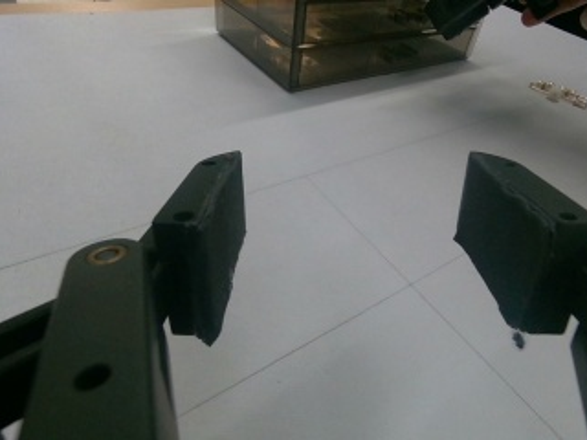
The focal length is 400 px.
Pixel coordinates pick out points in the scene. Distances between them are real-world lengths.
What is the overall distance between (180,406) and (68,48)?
12.18 inches

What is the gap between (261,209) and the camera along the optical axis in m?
0.212

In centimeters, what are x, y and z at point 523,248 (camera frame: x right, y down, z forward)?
(4.9, 0.6, 8.1)

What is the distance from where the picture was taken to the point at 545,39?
0.509 metres

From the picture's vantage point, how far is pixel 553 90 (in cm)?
36.8

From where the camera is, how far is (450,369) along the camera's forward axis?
0.507 ft

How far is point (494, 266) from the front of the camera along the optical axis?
0.093m

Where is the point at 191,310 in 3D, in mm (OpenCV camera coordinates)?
(-21, 19, 86)

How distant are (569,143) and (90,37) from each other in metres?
0.410

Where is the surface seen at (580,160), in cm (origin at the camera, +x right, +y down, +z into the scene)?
(22.2, -4.6, 28.8)

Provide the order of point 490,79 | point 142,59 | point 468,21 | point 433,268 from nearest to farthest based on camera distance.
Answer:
point 433,268 → point 468,21 → point 142,59 → point 490,79

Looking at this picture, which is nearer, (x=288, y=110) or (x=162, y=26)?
(x=288, y=110)

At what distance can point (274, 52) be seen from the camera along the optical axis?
0.310m

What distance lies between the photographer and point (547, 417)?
14.3 cm

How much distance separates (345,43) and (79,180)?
21.4 cm

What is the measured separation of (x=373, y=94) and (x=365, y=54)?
0.035 m

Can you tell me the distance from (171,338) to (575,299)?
133mm

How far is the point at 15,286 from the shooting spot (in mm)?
166

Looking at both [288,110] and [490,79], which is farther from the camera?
[490,79]

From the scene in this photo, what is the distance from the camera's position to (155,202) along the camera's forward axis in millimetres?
208

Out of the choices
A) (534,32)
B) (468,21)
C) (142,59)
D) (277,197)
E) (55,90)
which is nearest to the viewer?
(277,197)

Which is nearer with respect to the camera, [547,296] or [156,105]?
[547,296]

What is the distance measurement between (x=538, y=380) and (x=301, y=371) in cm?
9.7
